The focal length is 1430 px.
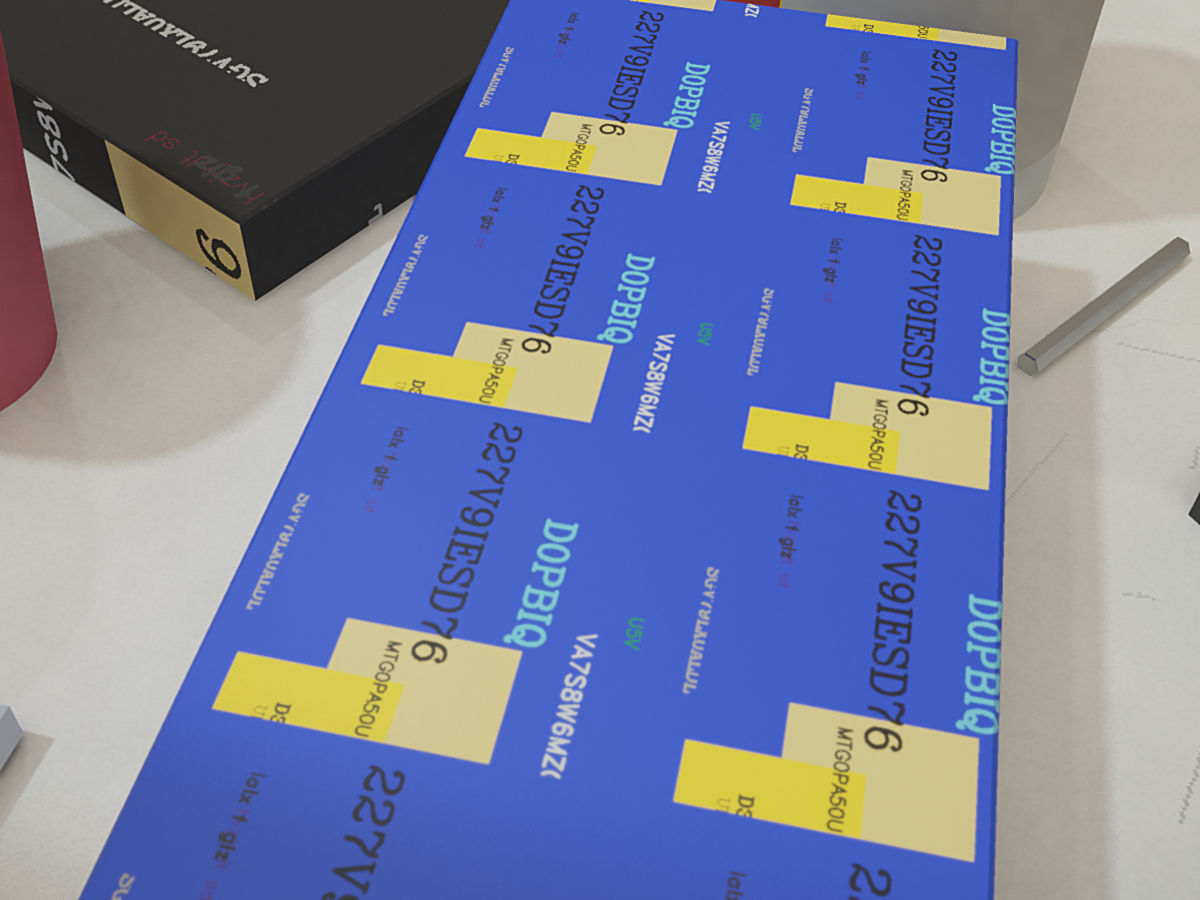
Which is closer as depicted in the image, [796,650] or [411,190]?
[796,650]

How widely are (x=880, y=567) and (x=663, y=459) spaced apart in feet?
0.105

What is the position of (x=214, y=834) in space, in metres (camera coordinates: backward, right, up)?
(-0.154, -0.041, -0.041)

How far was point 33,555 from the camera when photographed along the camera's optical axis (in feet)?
0.828

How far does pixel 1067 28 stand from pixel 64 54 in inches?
8.46

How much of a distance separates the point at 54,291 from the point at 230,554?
0.275 ft

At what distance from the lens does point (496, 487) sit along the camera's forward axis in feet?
0.614

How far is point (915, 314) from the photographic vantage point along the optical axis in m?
0.211

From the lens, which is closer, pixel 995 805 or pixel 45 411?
pixel 995 805

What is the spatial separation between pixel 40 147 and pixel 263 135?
0.198 feet

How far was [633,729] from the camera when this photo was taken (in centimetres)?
16.3

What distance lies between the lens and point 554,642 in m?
0.171

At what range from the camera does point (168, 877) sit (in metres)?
0.150

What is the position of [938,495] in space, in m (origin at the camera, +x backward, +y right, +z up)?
(-0.188, 0.044, -0.006)

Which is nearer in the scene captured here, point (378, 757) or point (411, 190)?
point (378, 757)

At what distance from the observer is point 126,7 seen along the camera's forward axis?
0.332m

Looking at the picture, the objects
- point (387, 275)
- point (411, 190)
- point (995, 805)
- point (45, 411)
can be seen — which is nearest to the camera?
point (995, 805)

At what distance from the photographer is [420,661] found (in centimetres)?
16.9

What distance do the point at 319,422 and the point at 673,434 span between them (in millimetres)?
48

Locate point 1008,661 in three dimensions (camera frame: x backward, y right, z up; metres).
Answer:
(-0.242, 0.069, -0.036)

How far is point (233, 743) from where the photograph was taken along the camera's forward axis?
16.1cm

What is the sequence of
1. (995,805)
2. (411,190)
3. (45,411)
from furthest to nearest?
(411,190) > (45,411) > (995,805)

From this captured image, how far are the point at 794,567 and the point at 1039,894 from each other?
0.075 m
